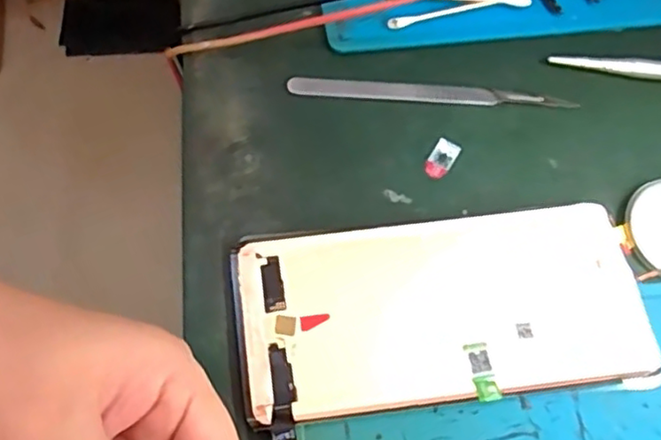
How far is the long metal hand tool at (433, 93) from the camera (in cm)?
30.3
